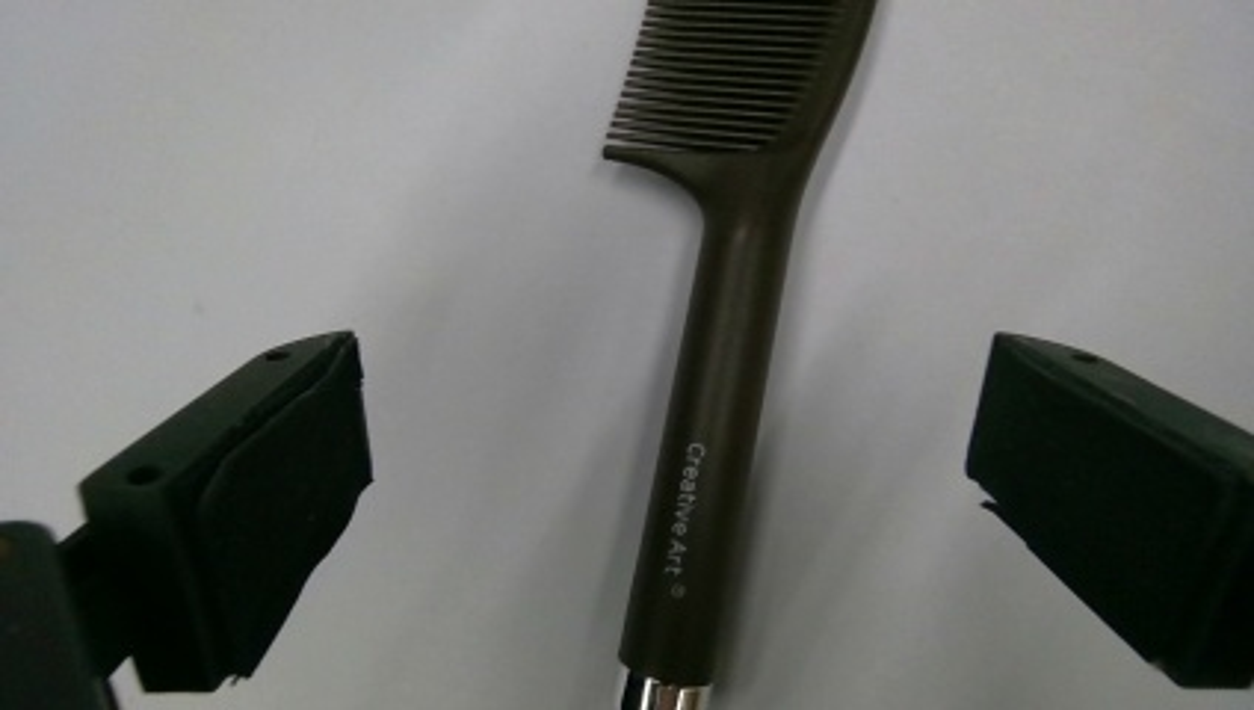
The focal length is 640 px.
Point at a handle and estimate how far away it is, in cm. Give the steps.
Pixel: (666, 649)
Endpoints: (665, 433), (752, 448)
Span in the image = √((752 - 665)² + (448 - 433)²) = 88 px
True span ≈ 1.8 cm
Distance from the camera = focal length · true span / span in the image = 640 · 1.8 / 88 = 13.1 cm
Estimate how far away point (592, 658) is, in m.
0.14
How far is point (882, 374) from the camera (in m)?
0.14
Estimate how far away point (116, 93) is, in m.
0.17
